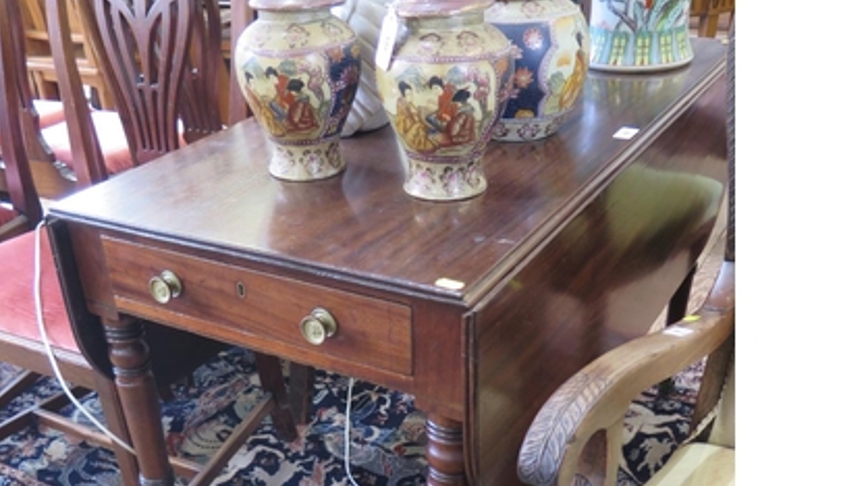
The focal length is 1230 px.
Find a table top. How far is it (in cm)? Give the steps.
Pixel: (376, 196)
Edges: (59, 214), (719, 71)
Span in the image = √((719 - 59)² + (214 - 71)²) = 675 px
Real span ≈ 85.4 cm
Depth = focal length · real span / span in the image = 1230 · 85.4 / 675 = 155.6 cm
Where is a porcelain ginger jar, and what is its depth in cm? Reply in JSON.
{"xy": [443, 71], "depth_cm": 141.1}
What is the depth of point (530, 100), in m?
1.647
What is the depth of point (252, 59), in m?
1.520
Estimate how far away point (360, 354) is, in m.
1.455
